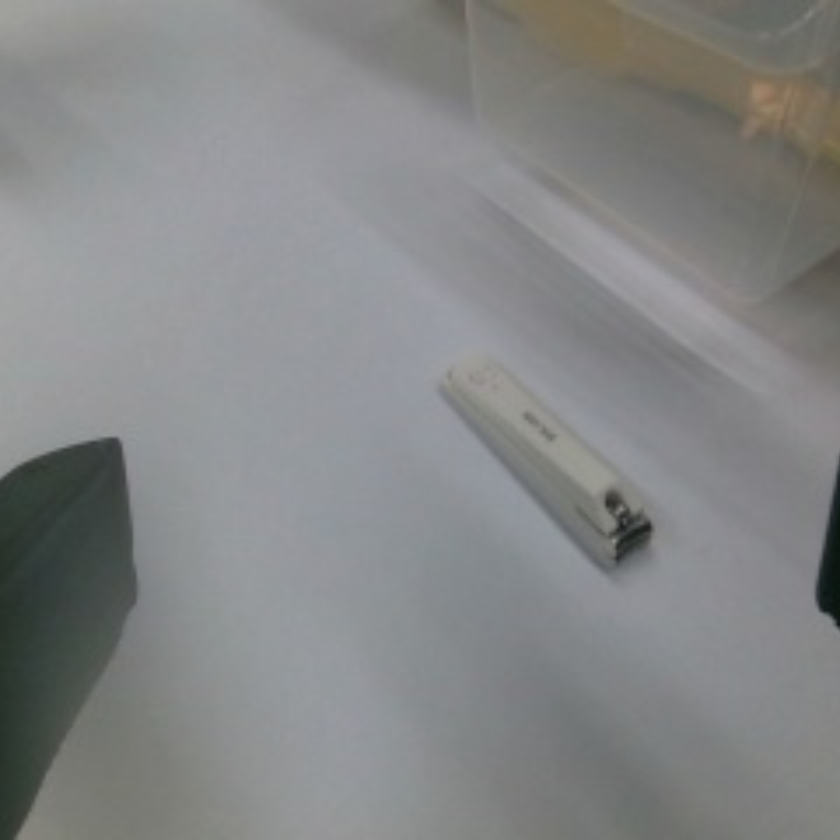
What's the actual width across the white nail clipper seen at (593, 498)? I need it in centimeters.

1.8 cm

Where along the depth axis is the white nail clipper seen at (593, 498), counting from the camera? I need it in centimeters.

17.0 cm

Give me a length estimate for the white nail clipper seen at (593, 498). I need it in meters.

0.065 m

